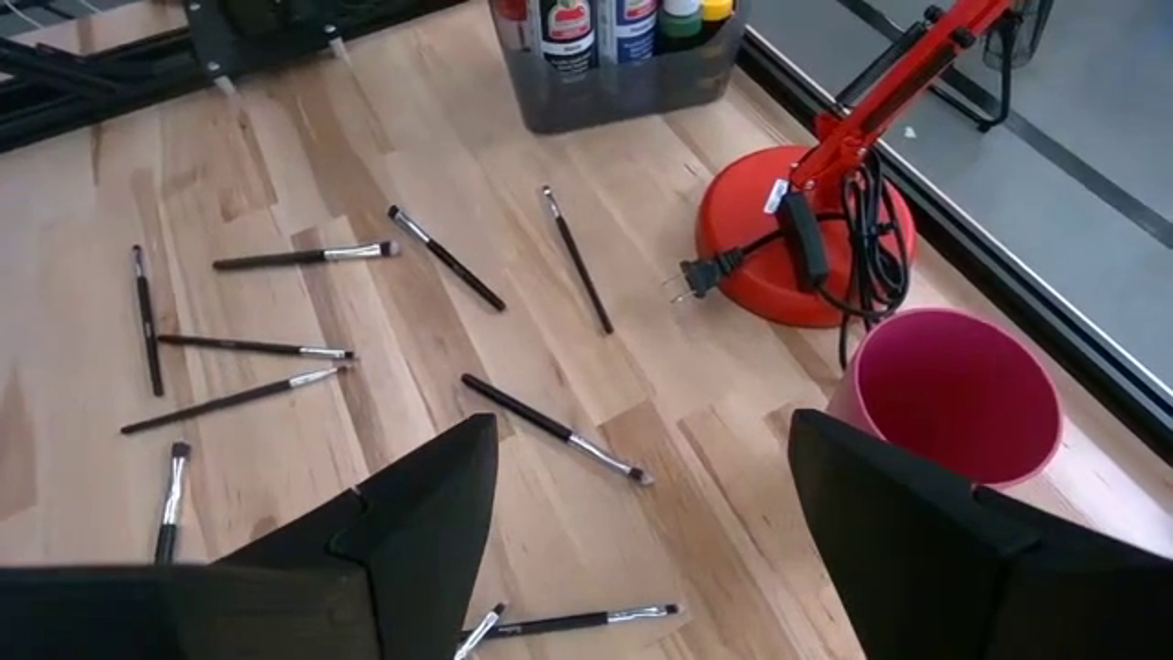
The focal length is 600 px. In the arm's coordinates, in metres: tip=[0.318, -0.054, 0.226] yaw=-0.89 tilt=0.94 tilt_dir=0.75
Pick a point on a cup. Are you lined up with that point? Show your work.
Cup: at (950, 400)
Going straight down, the gripper lands at: (662, 614)
Offset right in the picture ~ 0.136 m
Offset up in the picture ~ 0.078 m
Picture right, in the arm's axes = (cos(yaw), sin(yaw)) = (cos(-0.89), sin(-0.89)) = (0.629, -0.777)
Picture up, in the arm's axes = (-sin(yaw), cos(yaw)) = (0.777, 0.629)
Move = offset right * picture right + offset up * picture up = 0.136 * (0.629, -0.777) + 0.078 * (0.777, 0.629) = (0.146, -0.057) m
Goal = tip + move = (0.318, -0.054) + (0.146, -0.057) = (0.464, -0.111) m
Distance to move = sqrt(0.146**2 + (-0.057)**2) = 0.157 m
Lined up (within 0.02 m)? 0.157 >= 0.02, so no
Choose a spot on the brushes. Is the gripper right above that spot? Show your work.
Brushes: at (440, 257)
Going straight down, the gripper lands at: (662, 614)
Offset right in the picture ~ -0.147 m
Offset up in the picture ~ 0.233 m
Picture right, in the arm's axes = (cos(yaw), sin(yaw)) = (cos(-0.89), sin(-0.89)) = (0.629, -0.777)
Picture up, in the arm's axes = (-sin(yaw), cos(yaw)) = (0.777, 0.629)
Move = offset right * picture right + offset up * picture up = -0.147 * (0.629, -0.777) + 0.233 * (0.777, 0.629) = (0.089, 0.261) m
Goal = tip + move = (0.318, -0.054) + (0.089, 0.261) = (0.407, 0.207) m
Distance to move = sqrt(0.089**2 + 0.261**2) = 0.276 m
Lined up (within 0.02 m)? 0.276 >= 0.02, so no
